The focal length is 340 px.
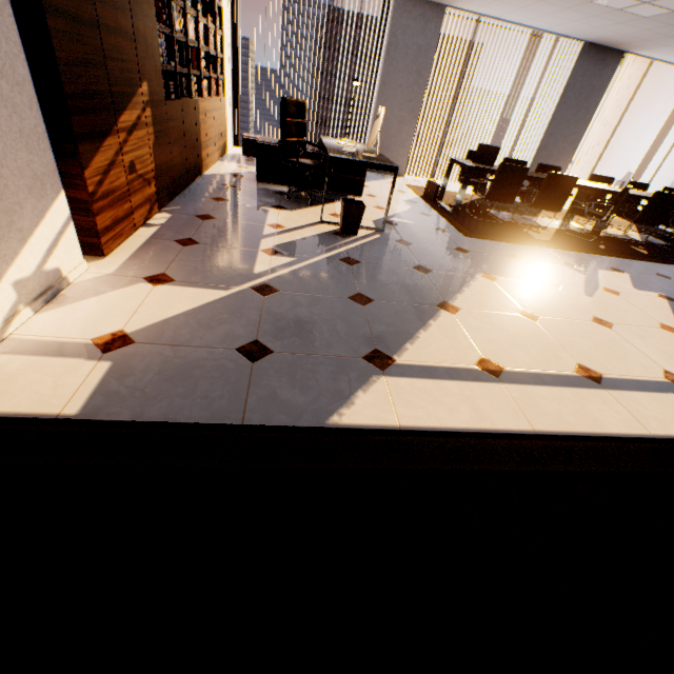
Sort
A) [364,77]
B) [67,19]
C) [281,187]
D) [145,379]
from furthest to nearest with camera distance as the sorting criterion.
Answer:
[364,77] → [281,187] → [67,19] → [145,379]

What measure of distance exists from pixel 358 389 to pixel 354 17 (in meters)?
65.4

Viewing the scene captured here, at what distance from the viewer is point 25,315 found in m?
1.85

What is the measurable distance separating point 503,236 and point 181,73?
484cm

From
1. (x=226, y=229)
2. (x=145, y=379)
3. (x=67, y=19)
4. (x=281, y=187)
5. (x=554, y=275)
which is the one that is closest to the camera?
(x=145, y=379)

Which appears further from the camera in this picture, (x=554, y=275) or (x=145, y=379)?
(x=554, y=275)

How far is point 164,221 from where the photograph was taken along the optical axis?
3354mm

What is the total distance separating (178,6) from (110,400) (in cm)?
467

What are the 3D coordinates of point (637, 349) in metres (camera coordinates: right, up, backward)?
(2.45, -0.10, -2.75)

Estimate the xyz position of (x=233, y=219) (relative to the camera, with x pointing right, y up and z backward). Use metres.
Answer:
(-1.15, 1.30, -3.72)

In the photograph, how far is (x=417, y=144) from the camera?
5850 cm

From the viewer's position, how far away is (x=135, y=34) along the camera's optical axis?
2732 millimetres

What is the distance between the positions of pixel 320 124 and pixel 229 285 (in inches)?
2492

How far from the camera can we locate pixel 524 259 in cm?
425

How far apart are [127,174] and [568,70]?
9.11 meters

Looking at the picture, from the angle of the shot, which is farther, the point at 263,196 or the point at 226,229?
the point at 263,196

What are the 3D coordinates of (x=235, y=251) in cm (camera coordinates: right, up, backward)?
(-92, 78, -305)

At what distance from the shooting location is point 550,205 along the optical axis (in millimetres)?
5480

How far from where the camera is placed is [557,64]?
7395mm

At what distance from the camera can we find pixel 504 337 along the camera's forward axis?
255 centimetres

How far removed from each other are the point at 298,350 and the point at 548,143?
909 centimetres

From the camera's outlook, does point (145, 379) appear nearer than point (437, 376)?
Yes

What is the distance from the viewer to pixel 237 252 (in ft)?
9.96
